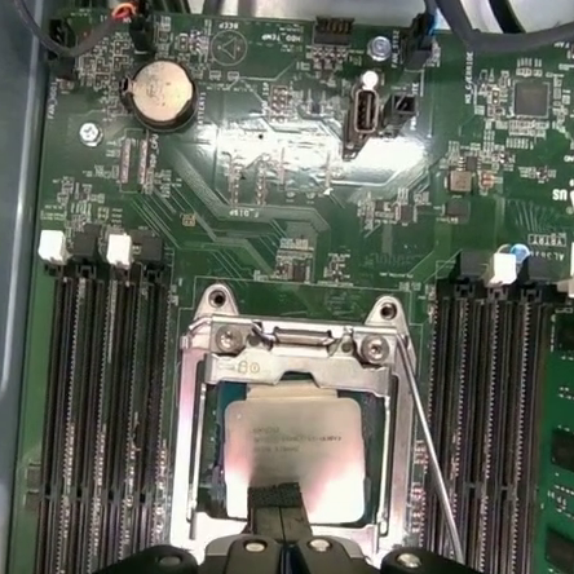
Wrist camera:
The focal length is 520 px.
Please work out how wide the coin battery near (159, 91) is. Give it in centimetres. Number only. 2.4
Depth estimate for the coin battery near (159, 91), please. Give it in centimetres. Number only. 16.6
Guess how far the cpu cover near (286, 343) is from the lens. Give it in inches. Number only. 6.4
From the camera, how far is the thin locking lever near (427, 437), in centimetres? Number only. 16.4
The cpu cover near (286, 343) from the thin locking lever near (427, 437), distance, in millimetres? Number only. 55
